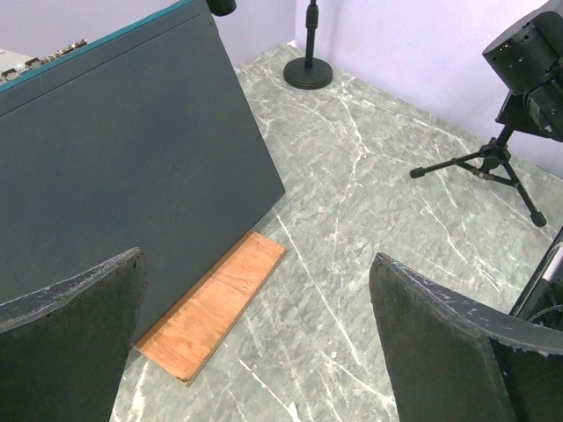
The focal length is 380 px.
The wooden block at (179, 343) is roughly 7.2 cm across.
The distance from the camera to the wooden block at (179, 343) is 45.9 cm.
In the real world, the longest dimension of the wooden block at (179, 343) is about 21.4 cm.
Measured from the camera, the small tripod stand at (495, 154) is 55.6 cm away.
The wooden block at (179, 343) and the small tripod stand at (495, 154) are 51.4 cm apart.
